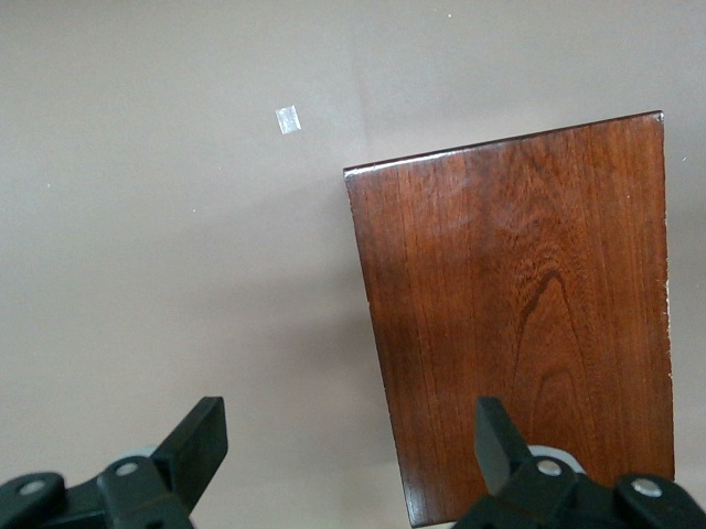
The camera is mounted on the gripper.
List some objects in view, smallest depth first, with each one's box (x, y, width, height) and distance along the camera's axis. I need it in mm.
1. brown wooden board: [344, 112, 330, 414]; 356 mm
2. white tape piece: [276, 105, 25, 29]; 523 mm

